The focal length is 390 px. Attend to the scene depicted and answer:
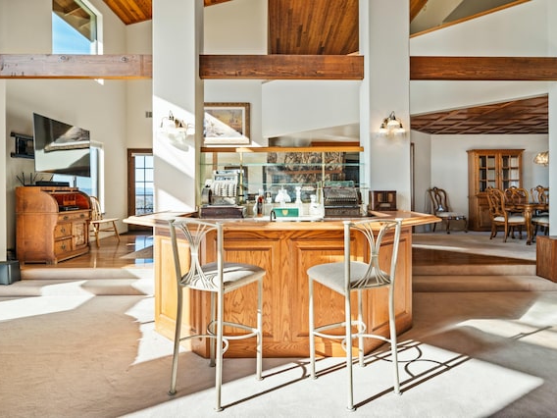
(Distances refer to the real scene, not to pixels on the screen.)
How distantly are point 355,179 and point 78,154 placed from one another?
5.01 metres

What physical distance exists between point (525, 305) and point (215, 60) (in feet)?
14.6

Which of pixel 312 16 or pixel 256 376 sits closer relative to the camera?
pixel 256 376

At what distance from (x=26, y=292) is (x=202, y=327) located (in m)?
2.90

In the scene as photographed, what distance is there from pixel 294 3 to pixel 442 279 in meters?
5.60

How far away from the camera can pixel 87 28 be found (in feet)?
25.8

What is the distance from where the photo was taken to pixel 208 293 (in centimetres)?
285

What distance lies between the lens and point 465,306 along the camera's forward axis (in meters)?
4.01

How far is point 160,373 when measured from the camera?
2.61 metres

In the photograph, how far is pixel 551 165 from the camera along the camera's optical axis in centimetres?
488

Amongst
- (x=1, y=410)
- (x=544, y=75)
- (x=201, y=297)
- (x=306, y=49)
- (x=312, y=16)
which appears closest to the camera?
(x=1, y=410)

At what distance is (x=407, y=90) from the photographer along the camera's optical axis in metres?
4.71

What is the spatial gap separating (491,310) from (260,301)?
8.74 ft

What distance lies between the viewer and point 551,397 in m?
2.23

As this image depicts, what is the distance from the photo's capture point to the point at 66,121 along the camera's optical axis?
6993mm

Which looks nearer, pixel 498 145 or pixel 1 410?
pixel 1 410

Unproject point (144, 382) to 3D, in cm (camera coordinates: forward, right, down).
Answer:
(249, -84, 109)

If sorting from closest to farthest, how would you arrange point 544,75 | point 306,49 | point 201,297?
1. point 201,297
2. point 544,75
3. point 306,49

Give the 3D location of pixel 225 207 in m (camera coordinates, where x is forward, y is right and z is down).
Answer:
(3.66, -0.49, -0.01)

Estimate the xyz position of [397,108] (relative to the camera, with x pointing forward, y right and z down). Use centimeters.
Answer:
(473, 144, -121)

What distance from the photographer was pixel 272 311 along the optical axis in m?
2.81

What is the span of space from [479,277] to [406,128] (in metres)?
2.04
